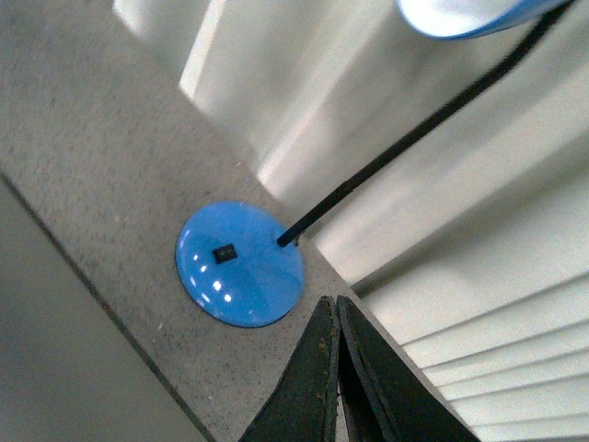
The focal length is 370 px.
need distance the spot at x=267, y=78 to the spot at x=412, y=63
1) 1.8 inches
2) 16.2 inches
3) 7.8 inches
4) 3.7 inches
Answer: 3)
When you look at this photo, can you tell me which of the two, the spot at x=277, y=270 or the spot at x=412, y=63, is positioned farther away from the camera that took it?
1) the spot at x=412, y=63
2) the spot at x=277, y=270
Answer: 2)
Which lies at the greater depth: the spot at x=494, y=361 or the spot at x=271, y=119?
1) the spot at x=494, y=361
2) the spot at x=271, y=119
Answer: 2)
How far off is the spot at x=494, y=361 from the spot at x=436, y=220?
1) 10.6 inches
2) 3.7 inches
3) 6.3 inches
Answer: 3)
